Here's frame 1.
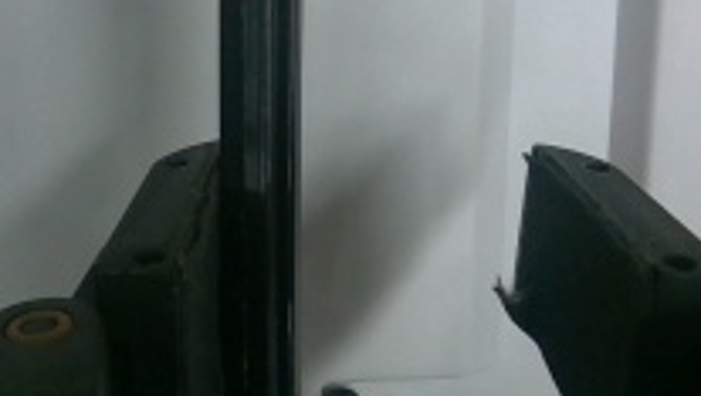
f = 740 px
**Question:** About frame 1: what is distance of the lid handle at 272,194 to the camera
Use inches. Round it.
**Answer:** 3 inches

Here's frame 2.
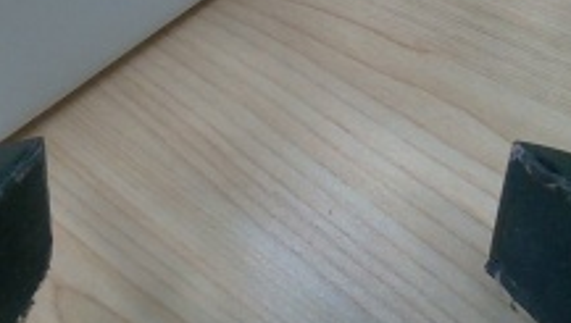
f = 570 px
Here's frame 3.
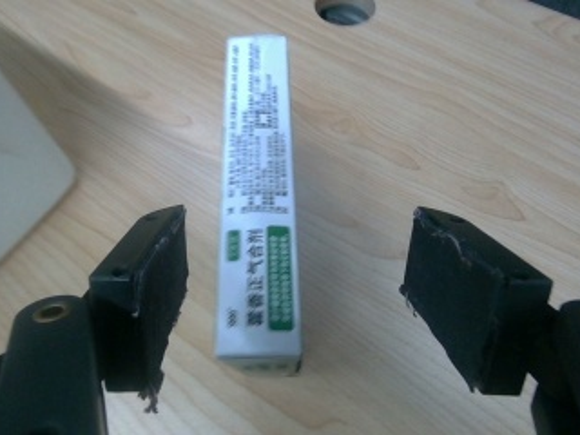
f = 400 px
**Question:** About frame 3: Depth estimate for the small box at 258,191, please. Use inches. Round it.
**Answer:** 6 inches

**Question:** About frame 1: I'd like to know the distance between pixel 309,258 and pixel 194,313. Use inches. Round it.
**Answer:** 3 inches

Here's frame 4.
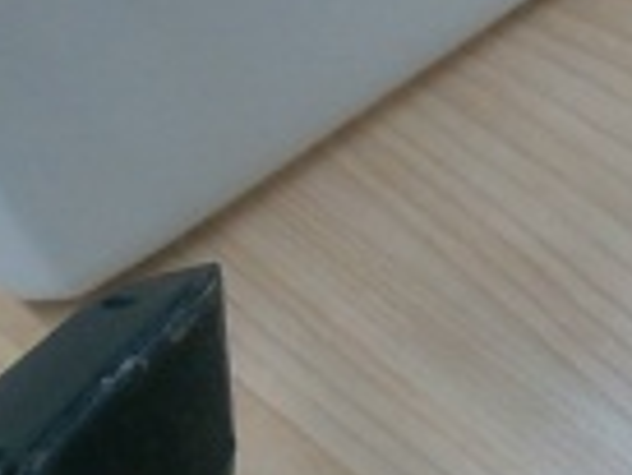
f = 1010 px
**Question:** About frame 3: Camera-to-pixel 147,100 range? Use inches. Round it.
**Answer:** 11 inches

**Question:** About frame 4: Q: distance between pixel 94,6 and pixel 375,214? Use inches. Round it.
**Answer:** 2 inches

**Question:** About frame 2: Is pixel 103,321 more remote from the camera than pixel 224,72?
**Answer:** No

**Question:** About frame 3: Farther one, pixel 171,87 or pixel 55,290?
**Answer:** Pixel 171,87

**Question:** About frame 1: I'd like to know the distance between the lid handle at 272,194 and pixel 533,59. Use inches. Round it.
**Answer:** 3 inches

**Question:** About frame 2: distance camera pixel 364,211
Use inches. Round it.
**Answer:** 6 inches

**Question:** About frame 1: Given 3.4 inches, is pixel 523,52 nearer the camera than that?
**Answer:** No

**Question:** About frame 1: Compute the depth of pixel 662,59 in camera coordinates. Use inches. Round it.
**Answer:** 6 inches

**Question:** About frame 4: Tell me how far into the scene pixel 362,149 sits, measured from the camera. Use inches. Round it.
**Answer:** 7 inches

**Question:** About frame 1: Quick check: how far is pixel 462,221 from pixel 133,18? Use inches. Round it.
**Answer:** 3 inches

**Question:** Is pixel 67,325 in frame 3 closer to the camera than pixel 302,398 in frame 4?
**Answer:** Yes

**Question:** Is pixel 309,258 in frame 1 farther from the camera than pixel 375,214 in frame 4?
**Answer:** No

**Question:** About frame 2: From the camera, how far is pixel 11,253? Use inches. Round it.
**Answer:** 3 inches

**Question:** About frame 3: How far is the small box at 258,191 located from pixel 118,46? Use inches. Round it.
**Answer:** 9 inches

